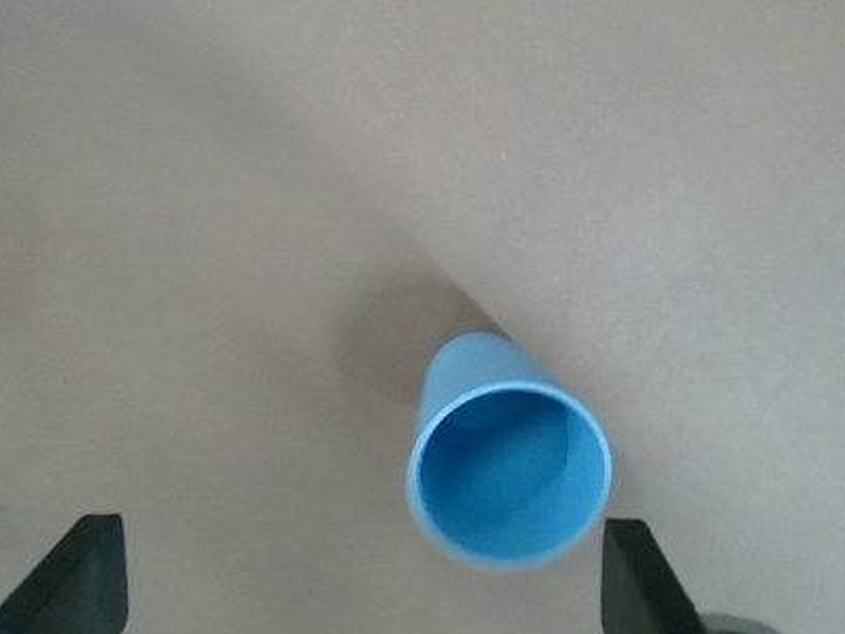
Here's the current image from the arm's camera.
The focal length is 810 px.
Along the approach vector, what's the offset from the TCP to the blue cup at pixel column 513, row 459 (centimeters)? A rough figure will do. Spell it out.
twenty-one centimetres
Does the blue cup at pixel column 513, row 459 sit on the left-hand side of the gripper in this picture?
no
